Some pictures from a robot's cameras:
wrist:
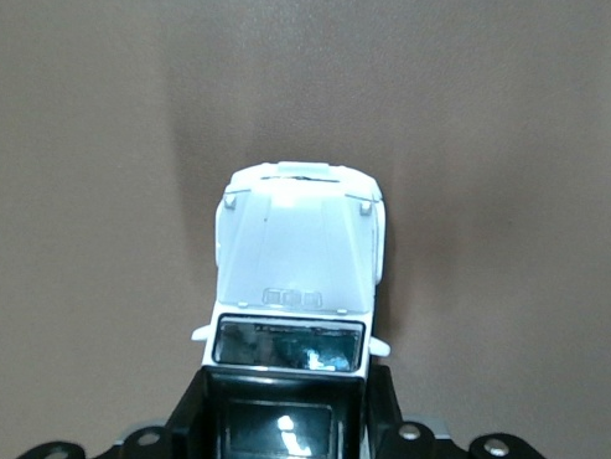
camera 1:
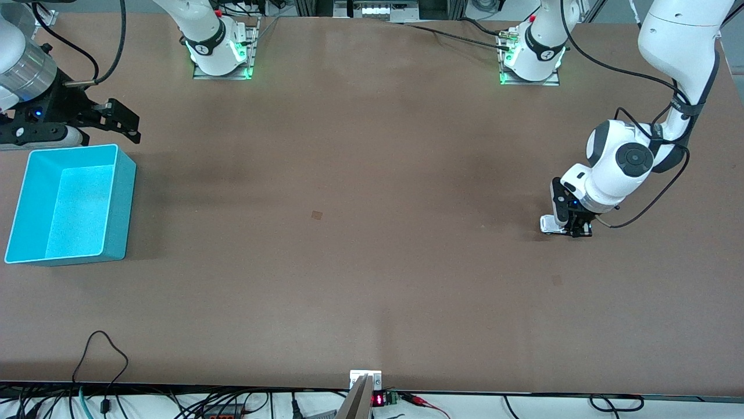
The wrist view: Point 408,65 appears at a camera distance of 15.0 centimeters.
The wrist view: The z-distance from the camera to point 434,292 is 16.6 centimeters.
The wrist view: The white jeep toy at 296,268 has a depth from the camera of 14.2 centimeters.
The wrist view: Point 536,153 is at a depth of 15.1 centimeters.
